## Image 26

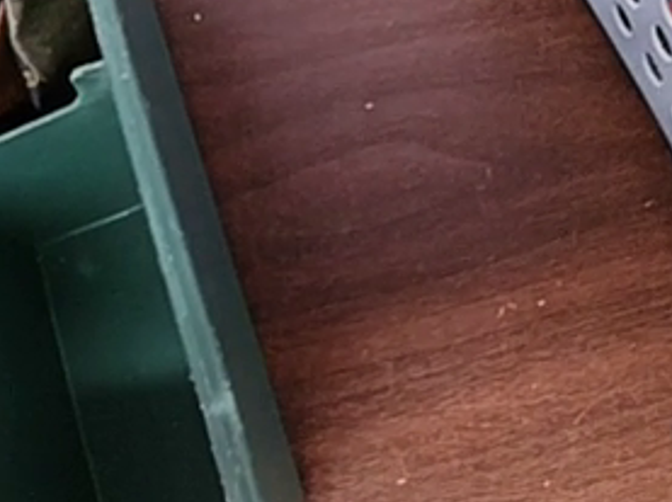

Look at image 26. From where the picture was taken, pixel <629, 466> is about 196 mm away.
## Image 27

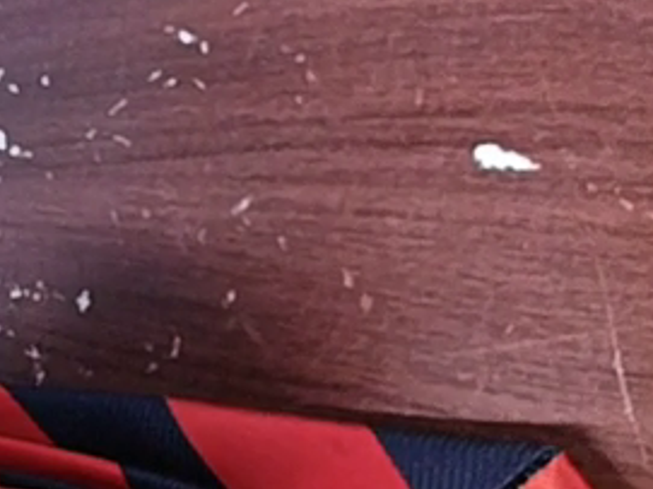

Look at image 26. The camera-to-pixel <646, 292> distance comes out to 204 mm.
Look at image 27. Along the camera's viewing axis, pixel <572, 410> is 99 mm out.
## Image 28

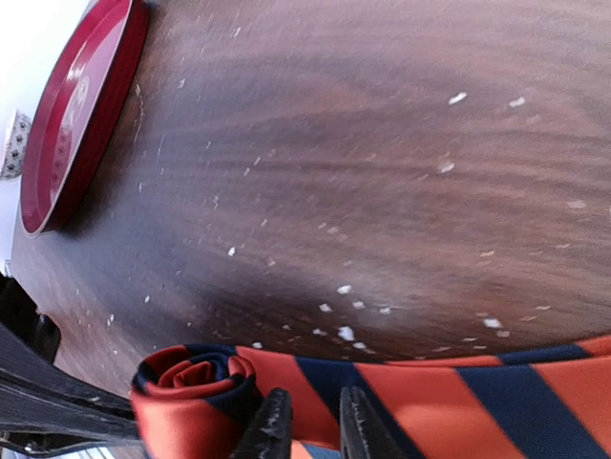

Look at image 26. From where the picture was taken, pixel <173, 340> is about 215 mm away.
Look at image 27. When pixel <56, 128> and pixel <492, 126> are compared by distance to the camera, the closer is pixel <492, 126>.
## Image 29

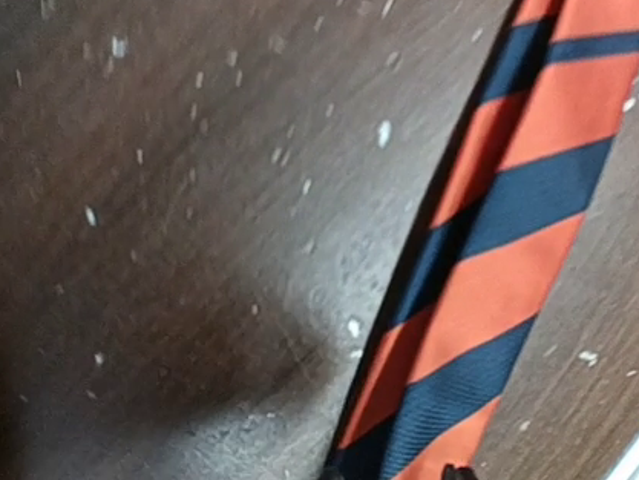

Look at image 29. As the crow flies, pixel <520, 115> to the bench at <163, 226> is 99 mm.
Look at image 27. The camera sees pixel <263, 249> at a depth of 124 mm.
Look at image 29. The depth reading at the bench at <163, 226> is 119 mm.
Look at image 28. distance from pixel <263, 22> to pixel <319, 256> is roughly 129 mm
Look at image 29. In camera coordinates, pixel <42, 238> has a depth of 112 mm.
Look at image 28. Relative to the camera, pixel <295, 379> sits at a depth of 102 mm.
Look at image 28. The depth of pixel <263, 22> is 151 mm.
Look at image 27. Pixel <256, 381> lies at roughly 121 mm from the camera.
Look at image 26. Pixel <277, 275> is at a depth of 219 mm.
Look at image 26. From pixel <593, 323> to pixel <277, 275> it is 84 mm.
